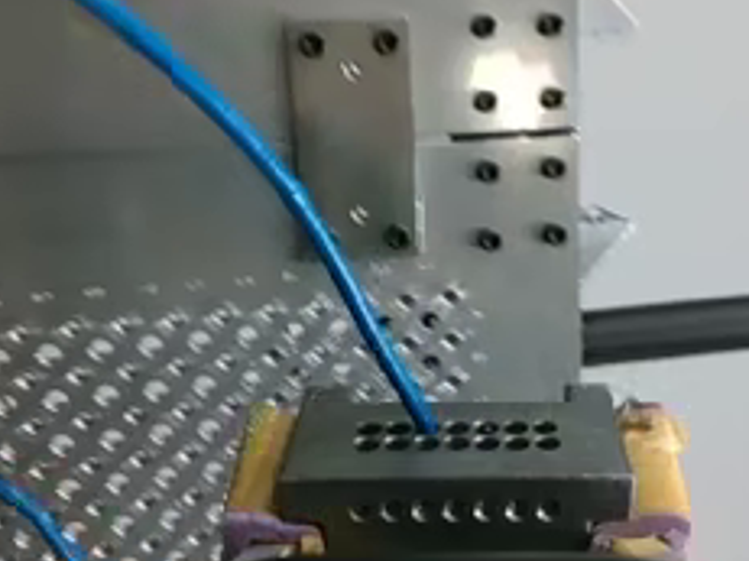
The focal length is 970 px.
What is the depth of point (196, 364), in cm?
41.7
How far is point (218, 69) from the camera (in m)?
0.389
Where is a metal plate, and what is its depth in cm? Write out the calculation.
Pixel: (348, 128)
Edges: (344, 21), (359, 257)
Size in pixels = sqrt((359 - 344)**2 + (257 - 21)**2) = 236 px
Actual size ~ 9.7 cm
Distance from the camera = focal length * actual size / size in pixels = 970 * 9.7 / 236 = 39.9 cm
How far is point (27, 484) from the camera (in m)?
0.413
